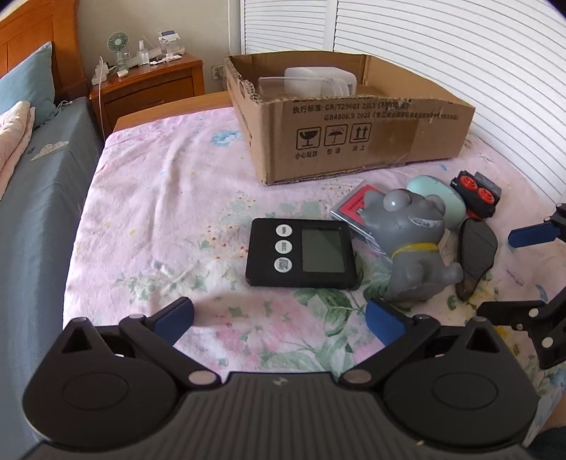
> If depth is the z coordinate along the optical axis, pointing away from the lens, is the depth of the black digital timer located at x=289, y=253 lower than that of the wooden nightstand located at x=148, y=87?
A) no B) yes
B) yes
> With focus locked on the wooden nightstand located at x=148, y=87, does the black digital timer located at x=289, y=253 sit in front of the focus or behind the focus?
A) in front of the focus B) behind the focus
A) in front of the focus
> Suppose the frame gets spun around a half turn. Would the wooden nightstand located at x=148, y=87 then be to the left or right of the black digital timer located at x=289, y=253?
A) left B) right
B) right
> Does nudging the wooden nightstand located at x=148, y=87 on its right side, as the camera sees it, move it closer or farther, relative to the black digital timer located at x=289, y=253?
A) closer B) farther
B) farther
